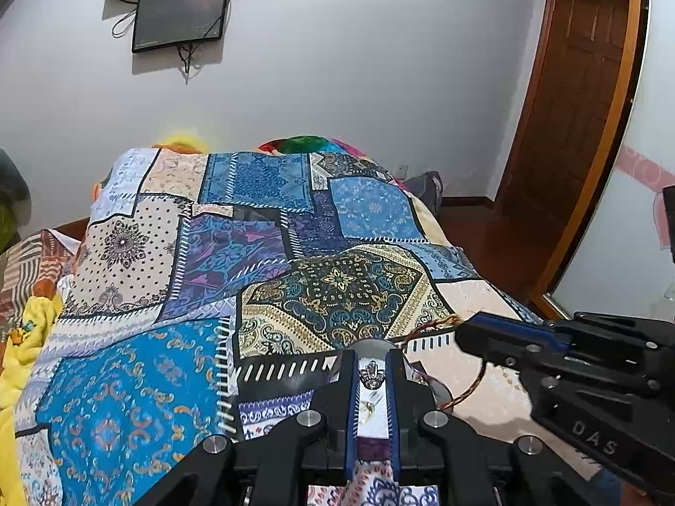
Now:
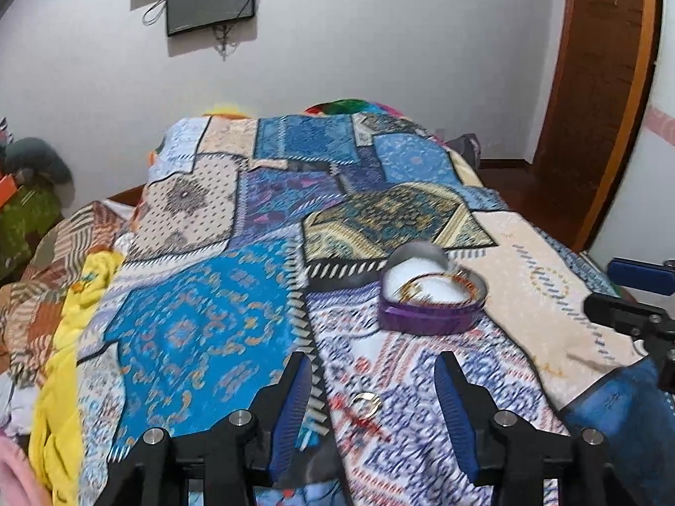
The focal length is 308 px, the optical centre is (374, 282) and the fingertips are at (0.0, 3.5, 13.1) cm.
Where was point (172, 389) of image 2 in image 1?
[103, 503]
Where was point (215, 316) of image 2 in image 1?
[139, 422]
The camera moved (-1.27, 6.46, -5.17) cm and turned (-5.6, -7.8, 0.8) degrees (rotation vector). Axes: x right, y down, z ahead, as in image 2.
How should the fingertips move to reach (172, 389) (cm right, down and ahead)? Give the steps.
Match in image 1: (103, 503)
Lens distortion: too large to triangulate
Depth by eye ≈ 20.2 cm
Right of the camera ≈ -16.6 cm
Down from the camera ≈ 8.8 cm
From the fingertips = (right, down, depth) − fingertips = (-16.6, 8.8, 20.2) − (0.0, 3.5, 13.1) = (-16.6, 5.3, 7.1) cm
Between the fingers? no
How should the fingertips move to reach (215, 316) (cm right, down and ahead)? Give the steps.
Match in image 1: (139, 422)
Lens distortion: too large to triangulate
Depth by eye ≈ 26.1 cm
Right of the camera ≈ -14.9 cm
Down from the camera ≈ 3.2 cm
From the fingertips = (right, down, depth) − fingertips = (-14.9, 3.2, 26.1) − (0.0, 3.5, 13.1) = (-14.9, -0.3, 13.0) cm
Between the fingers? no
